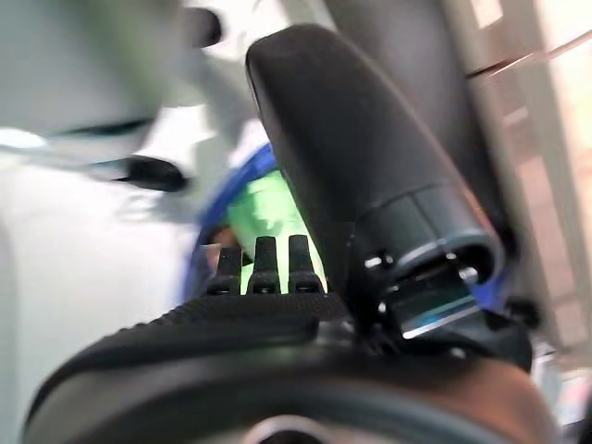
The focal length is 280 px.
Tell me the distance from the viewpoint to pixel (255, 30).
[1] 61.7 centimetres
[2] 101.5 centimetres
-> 1
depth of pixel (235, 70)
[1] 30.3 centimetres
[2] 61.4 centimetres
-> 2
